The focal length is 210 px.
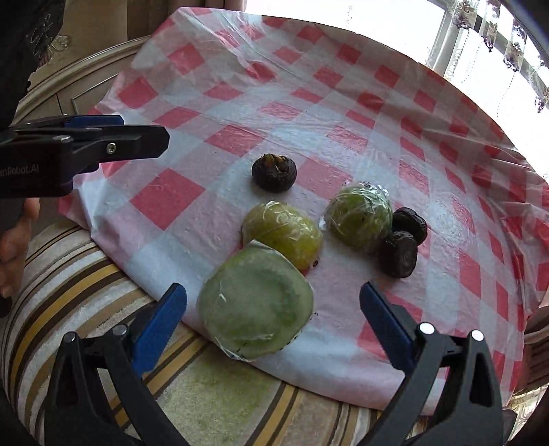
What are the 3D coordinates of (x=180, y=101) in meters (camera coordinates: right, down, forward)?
(-0.157, -0.209, 0.285)

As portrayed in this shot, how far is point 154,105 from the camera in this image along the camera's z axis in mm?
268

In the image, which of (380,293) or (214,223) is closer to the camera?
(380,293)

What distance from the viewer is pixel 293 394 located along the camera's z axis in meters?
0.102

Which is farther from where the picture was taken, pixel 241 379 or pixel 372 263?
pixel 372 263

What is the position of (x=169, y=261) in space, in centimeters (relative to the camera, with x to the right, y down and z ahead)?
(-7.7, 2.7, 14.2)

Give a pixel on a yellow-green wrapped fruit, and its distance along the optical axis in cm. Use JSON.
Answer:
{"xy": [285, 233], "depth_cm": 13.8}

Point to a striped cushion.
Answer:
(86, 274)

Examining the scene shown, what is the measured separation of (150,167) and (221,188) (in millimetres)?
89

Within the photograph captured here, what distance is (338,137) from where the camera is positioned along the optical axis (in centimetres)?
27.3

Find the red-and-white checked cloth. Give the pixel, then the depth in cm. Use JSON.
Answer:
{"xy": [343, 113], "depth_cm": 33.4}

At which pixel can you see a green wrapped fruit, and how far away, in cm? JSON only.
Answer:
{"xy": [359, 216], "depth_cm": 15.4}

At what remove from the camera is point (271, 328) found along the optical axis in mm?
100

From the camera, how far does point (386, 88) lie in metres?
0.374

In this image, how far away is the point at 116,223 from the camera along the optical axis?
0.147 metres

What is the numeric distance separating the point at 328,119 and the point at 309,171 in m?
0.151

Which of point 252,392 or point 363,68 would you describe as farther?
point 363,68

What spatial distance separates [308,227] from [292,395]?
0.380 feet

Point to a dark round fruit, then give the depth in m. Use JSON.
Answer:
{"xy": [273, 172], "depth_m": 0.182}

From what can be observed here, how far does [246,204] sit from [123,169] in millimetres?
152

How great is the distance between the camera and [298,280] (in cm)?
11.2

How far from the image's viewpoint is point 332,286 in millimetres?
150
